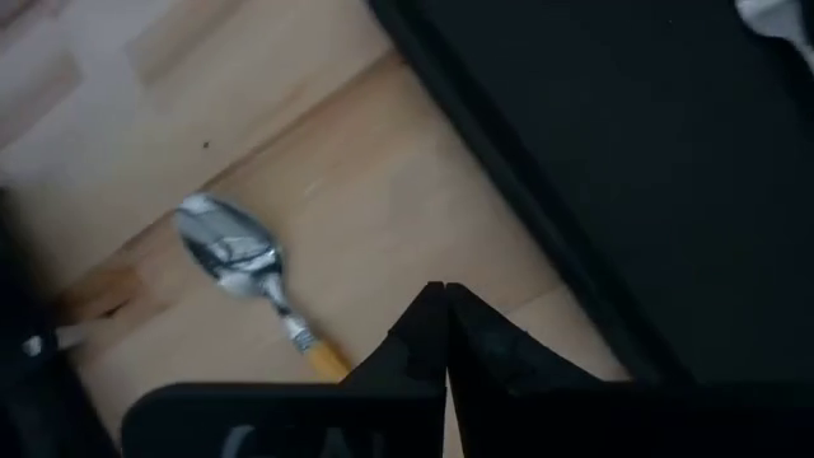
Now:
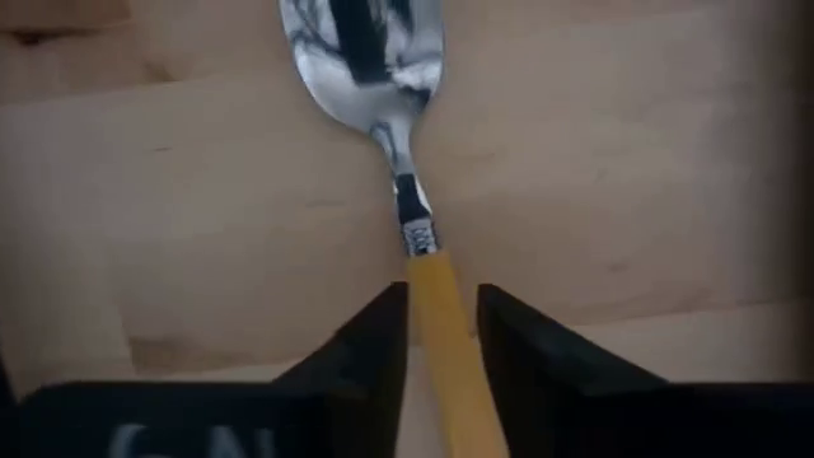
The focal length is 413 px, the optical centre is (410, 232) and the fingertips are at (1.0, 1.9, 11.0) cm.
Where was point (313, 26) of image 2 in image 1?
[213, 258]
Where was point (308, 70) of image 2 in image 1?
[224, 279]
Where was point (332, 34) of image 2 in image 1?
[224, 256]
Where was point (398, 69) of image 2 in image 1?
[245, 263]
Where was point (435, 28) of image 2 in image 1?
[255, 236]
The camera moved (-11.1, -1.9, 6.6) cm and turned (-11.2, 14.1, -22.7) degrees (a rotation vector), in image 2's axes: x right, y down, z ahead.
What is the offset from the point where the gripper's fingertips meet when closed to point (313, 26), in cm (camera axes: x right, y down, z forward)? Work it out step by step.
In image 1: (213, 258)
Lens distortion: small
Without the rotation = (213, 258) rotated by (11.2, -14.1, 22.7) degrees = (87, 59)
Shift in x = 87 - 313 = -226 px
Pixels from centre = 87 - 410 = -323 px
Depth = (focal length · move right - pixels from centre · move ahead) / shift = (413 · (-11.1) - (-323) · 6.6) / (-226) = (-4584.3 - (-2131.8)) / (-226) = -2452.5 / (-226) = 10.9 cm
Right of the camera = (x - centre x) · depth / focal length = (313 - 410) · 10.9 / 413 = -2.6 cm
Down from the camera = (y - centre y) · depth / focal length = (26 - 232) · 10.9 / 413 = -5.4 cm
From the fingertips = (right, down, depth) - fingertips = (-2.6, -5.4, 10.9) - (1.0, 1.9, 11.0) = (-3.6, -7.3, -0.1) cm
Between the fingers? no
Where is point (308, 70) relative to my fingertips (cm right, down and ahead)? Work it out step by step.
In image 1: (224, 279)
Lens distortion: small
Without the rotation = (224, 279) rotated by (11.2, -14.1, 22.7) degrees = (94, 89)
Shift in x = 94 - 308 = -214 px
Pixels from centre = 94 - 410 = -316 px
Depth = (focal length · move right - pixels from centre · move ahead) / shift = (413 · (-11.1) - (-316) · 6.6) / (-214) = (-4584.3 - (-2085.6)) / (-214) = -2498.7 / (-214) = 11.7 cm
Right of the camera = (x - centre x) · depth / focal length = (308 - 410) · 11.7 / 413 = -2.9 cm
Down from the camera = (y - centre y) · depth / focal length = (70 - 232) · 11.7 / 413 = -4.6 cm
From the fingertips = (right, down, depth) - fingertips = (-2.9, -4.6, 11.7) - (1.0, 1.9, 11.0) = (-3.9, -6.5, 0.7) cm
Between the fingers? no
